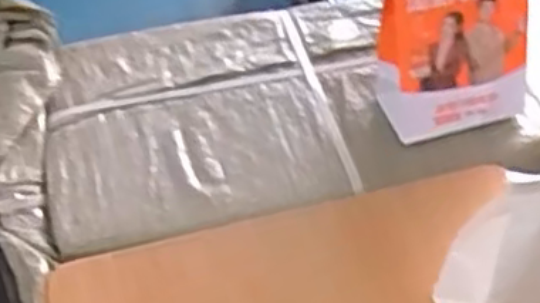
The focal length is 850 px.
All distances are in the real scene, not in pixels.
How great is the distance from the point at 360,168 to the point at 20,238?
0.361m

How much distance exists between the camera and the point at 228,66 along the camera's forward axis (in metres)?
1.033

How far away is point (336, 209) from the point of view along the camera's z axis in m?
0.854

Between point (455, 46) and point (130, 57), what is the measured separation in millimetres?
392

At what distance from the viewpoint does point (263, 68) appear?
1.009m

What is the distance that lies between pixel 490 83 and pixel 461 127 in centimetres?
6.0

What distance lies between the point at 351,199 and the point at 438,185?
0.304ft

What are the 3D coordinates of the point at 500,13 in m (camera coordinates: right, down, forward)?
(0.235, -0.141, 0.851)

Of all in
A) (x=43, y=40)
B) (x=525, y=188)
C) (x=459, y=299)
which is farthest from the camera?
(x=43, y=40)

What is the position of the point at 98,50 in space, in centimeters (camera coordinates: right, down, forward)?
(-20.2, -12.0, 104.4)

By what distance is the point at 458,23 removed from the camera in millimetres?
845

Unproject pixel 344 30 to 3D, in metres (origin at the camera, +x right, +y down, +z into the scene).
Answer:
(0.092, -0.148, 1.041)

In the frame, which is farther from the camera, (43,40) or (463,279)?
(43,40)

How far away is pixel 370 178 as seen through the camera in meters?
0.948

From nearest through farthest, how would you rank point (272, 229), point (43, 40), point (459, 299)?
1. point (459, 299)
2. point (272, 229)
3. point (43, 40)

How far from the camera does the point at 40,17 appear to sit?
1047 mm

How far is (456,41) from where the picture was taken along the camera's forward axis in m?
0.860

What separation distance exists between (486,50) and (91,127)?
438 mm

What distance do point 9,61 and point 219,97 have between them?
0.791 ft

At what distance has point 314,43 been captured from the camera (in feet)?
3.401

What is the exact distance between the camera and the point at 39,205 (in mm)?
910

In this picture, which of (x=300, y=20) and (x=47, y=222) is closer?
(x=47, y=222)

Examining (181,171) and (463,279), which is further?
(181,171)
